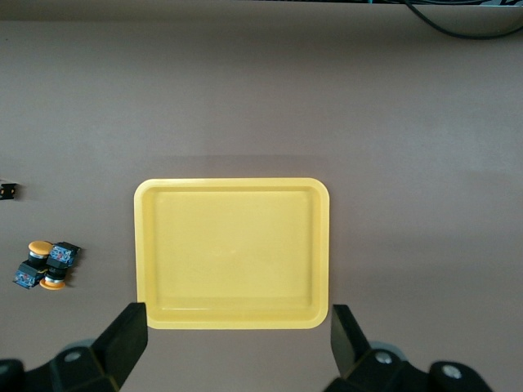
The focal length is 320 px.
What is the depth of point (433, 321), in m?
0.578
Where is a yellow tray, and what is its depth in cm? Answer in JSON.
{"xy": [233, 254], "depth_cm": 57.4}
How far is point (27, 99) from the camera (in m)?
0.558
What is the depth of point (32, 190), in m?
0.569
